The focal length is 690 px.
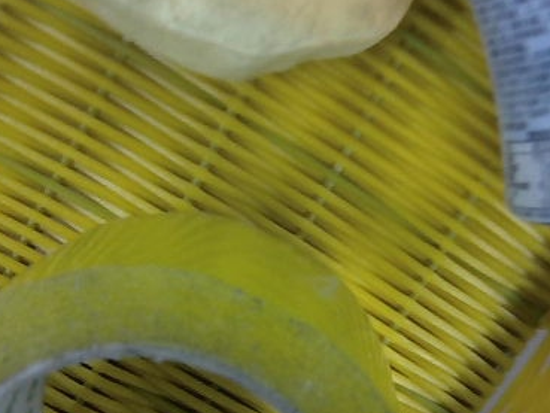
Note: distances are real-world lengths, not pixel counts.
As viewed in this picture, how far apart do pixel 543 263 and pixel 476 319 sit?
26 mm

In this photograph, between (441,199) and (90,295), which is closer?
(90,295)

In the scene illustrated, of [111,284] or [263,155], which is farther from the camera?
[263,155]

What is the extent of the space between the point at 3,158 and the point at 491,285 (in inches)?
5.82

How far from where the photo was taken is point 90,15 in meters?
0.196

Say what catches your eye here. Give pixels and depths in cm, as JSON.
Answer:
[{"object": "tape", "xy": [181, 289], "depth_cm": 12.3}]

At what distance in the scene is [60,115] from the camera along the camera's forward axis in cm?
20.2

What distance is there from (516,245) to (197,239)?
0.107 m

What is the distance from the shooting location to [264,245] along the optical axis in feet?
0.507

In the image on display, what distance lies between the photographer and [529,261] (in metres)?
0.203

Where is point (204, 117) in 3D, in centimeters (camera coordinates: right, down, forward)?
(-2.0, -2.5, 20.1)

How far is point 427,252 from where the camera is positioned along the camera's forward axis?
20.4 centimetres

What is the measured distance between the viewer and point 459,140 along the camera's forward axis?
7.74 inches

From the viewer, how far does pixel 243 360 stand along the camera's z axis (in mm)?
125

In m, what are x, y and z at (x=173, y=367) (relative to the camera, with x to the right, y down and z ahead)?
(-0.031, 0.050, 0.214)

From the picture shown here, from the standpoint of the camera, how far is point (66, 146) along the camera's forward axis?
0.203m

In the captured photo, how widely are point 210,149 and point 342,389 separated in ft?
0.313
